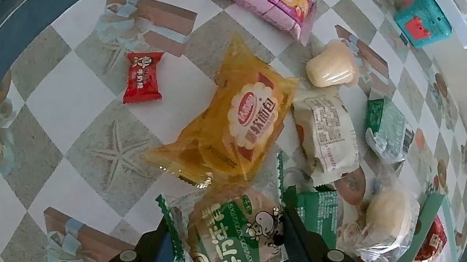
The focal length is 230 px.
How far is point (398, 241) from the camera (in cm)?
16.7
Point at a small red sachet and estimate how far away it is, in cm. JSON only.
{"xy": [142, 87], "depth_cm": 14.9}
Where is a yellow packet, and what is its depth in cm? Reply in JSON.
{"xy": [225, 145], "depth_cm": 12.7}
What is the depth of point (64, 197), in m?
0.136
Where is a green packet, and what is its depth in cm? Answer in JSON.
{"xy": [388, 134], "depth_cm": 17.8}
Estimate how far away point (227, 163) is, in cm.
13.1
